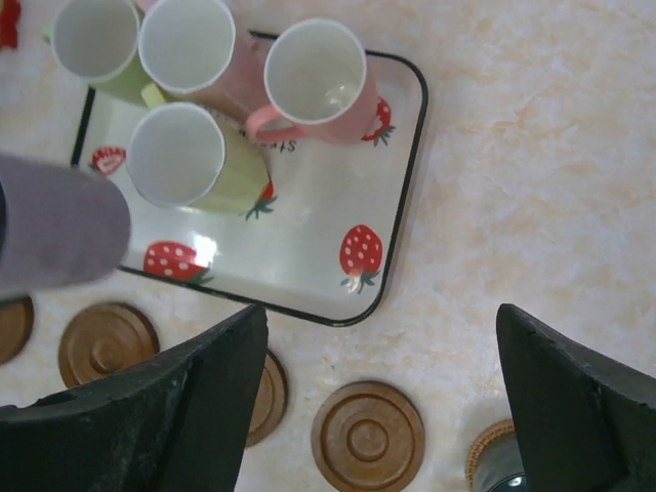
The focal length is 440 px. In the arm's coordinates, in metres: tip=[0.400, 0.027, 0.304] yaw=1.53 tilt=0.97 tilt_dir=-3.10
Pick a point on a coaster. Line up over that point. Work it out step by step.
Coaster: pixel (367, 425)
Spot straight below the gripper: (424, 298)
Error right in the picture ≈ -0.055 m
Error up in the picture ≈ -0.121 m
Picture right, in the arm's axes = (cos(yaw), sin(yaw)) = (cos(1.53), sin(1.53)) = (0.041, 0.999)
Picture up, in the arm's axes = (-sin(yaw), cos(yaw)) = (-0.999, 0.041)
Move = error right × picture right + error up × picture up = -0.055 × (0.041, 0.999) + (-0.121) × (-0.999, 0.041) = (0.119, -0.060) m
Goal = tip + move = (0.400, 0.027) + (0.119, -0.060) = (0.519, -0.033) m
Length of the move = √(0.119² + (-0.060)²) = 0.133 m
Lined up already (within 0.02 m)? 0.133 ≥ 0.02, so no
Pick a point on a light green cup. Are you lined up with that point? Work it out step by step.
Light green cup: pixel (196, 166)
Spot straight below the gripper: (424, 298)
Error right in the picture ≈ -0.172 m
Error up in the picture ≈ 0.104 m
Picture right, in the arm's axes = (cos(yaw), sin(yaw)) = (cos(1.53), sin(1.53)) = (0.041, 0.999)
Picture up, in the arm's axes = (-sin(yaw), cos(yaw)) = (-0.999, 0.041)
Move = error right × picture right + error up × picture up = -0.172 × (0.041, 0.999) + 0.104 × (-0.999, 0.041) = (-0.111, -0.168) m
Goal = tip + move = (0.400, 0.027) + (-0.111, -0.168) = (0.289, -0.141) m
Length of the move = √((-0.111)² + (-0.168)²) = 0.201 m
Lined up (within 0.02 m)? 0.201 ≥ 0.02, so no
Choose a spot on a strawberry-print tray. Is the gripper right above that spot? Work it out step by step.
Strawberry-print tray: pixel (295, 256)
Spot straight below the gripper: (424, 298)
Error right in the picture ≈ -0.128 m
Error up in the picture ≈ 0.041 m
Picture right, in the arm's axes = (cos(yaw), sin(yaw)) = (cos(1.53), sin(1.53)) = (0.041, 0.999)
Picture up, in the arm's axes = (-sin(yaw), cos(yaw)) = (-0.999, 0.041)
Move = error right × picture right + error up × picture up = -0.128 × (0.041, 0.999) + 0.041 × (-0.999, 0.041) = (-0.046, -0.126) m
Goal = tip + move = (0.400, 0.027) + (-0.046, -0.126) = (0.354, -0.099) m
Length of the move = √((-0.046)² + (-0.126)²) = 0.134 m
Lined up (within 0.02 m)? 0.134 ≥ 0.02, so no
